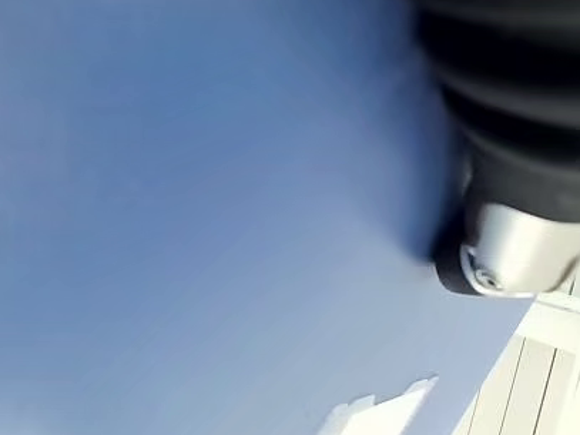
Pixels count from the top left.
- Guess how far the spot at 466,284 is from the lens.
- 3.5 inches
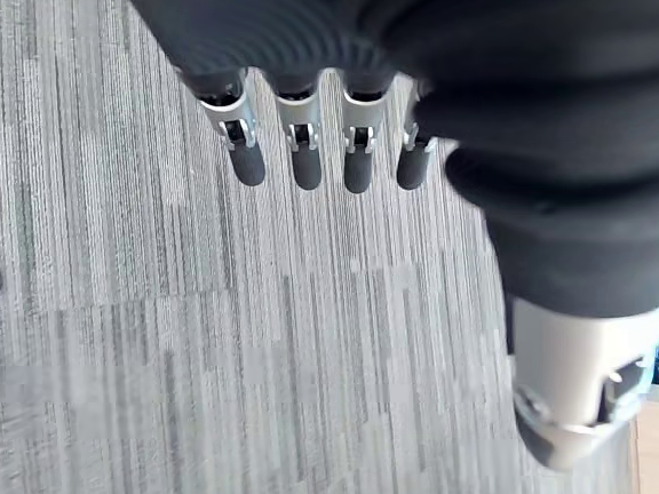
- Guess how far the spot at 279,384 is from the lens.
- 28.7 inches
